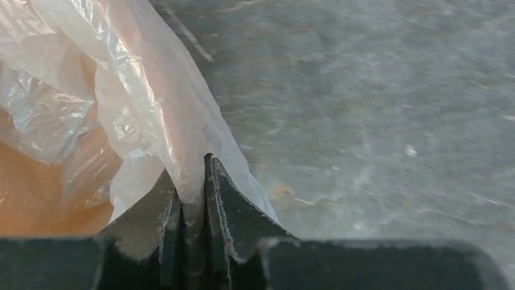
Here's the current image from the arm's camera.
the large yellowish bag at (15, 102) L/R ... Left
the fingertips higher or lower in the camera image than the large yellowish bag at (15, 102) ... Lower
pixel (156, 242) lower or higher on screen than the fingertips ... Lower
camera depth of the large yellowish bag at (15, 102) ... 0.24 meters
